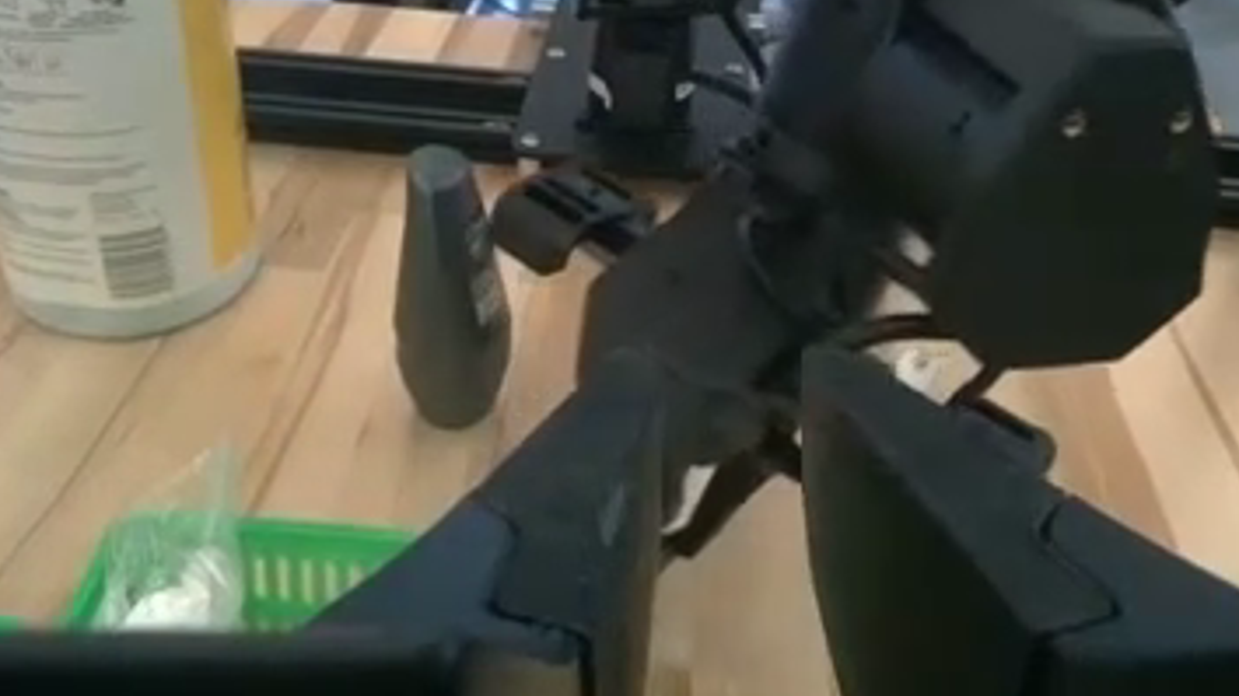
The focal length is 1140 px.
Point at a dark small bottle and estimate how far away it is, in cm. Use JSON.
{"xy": [449, 306], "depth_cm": 41.0}
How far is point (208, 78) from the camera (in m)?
0.452
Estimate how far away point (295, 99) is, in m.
0.635
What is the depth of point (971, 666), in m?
0.066
